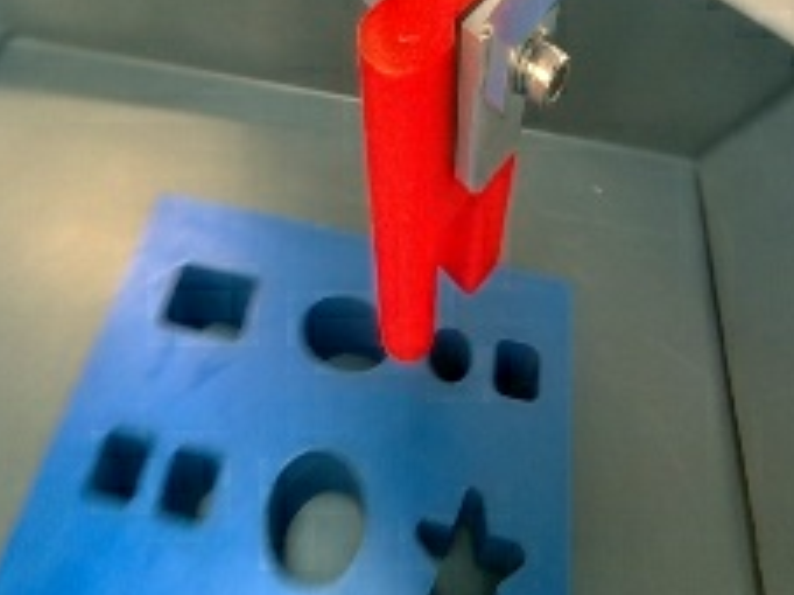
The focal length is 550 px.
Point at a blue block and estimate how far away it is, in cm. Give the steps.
Location: (239, 390)
Opposite edges: (54, 440), (568, 440)
Apparent size = 568 − 54 = 514 px
Physical size ≈ 23.3 cm
Depth = focal length × physical size / apparent size = 550 × 23.3 / 514 = 24.9 cm
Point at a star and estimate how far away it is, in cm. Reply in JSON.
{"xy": [470, 568], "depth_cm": 25.5}
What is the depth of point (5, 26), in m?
0.427
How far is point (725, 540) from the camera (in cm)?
28.4
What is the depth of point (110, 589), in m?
0.218
